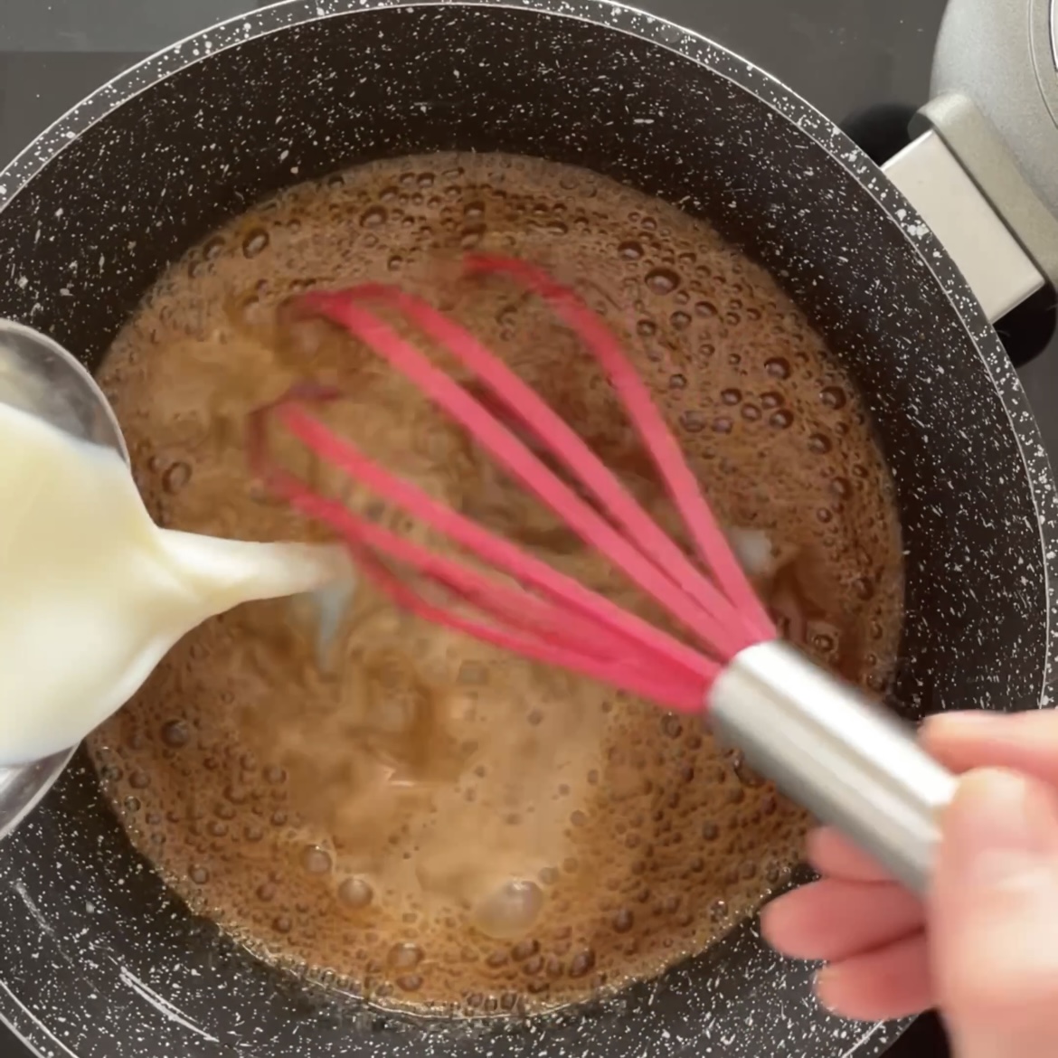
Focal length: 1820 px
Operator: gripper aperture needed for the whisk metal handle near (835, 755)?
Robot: 21 mm
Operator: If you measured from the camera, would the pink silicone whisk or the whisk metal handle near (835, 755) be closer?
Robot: The whisk metal handle
